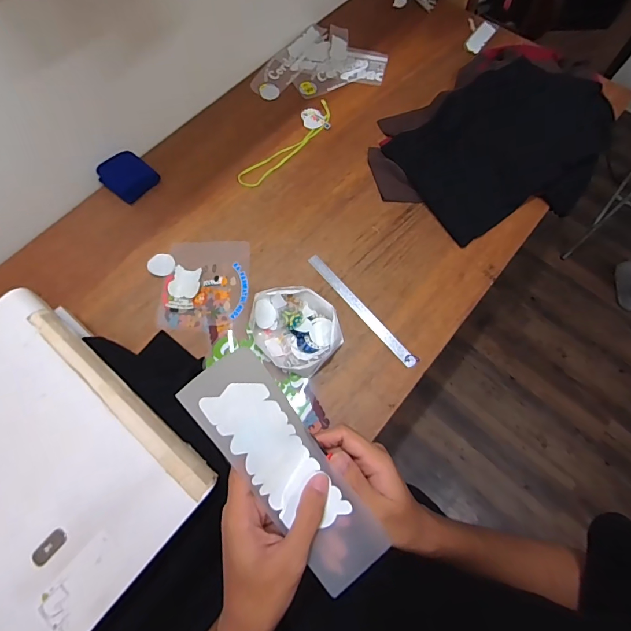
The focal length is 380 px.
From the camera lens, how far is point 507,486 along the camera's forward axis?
4.750 feet

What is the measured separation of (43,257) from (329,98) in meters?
0.861

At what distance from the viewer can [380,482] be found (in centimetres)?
33.1

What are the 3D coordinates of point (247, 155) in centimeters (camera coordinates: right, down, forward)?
(-18.3, -43.0, 101.2)

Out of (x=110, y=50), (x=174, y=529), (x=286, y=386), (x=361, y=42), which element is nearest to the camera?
(x=174, y=529)

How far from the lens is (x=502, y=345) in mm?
1645

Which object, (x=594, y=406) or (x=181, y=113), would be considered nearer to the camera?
(x=181, y=113)

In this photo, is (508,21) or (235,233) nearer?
(235,233)

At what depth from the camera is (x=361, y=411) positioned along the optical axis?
0.782m

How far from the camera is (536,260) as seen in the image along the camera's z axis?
5.707 ft

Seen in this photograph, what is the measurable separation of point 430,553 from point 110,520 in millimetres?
464

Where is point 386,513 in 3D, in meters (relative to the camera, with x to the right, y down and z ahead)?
(0.059, 0.163, 0.321)

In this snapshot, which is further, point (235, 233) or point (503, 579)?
point (235, 233)

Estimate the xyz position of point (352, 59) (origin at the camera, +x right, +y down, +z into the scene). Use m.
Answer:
(0.113, -0.781, 1.138)

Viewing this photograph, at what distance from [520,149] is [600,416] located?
3.968 feet

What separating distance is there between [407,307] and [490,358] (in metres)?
0.964

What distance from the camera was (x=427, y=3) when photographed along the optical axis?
1220 mm

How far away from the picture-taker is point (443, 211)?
999 mm

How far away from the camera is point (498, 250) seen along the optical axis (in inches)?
36.21

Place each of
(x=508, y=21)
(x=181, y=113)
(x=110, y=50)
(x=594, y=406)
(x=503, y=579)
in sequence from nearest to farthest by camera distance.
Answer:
(x=503, y=579) → (x=110, y=50) → (x=181, y=113) → (x=594, y=406) → (x=508, y=21)

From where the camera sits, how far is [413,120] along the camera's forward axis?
1.014 m

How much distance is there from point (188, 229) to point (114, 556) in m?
0.663

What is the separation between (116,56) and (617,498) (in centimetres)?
215.3
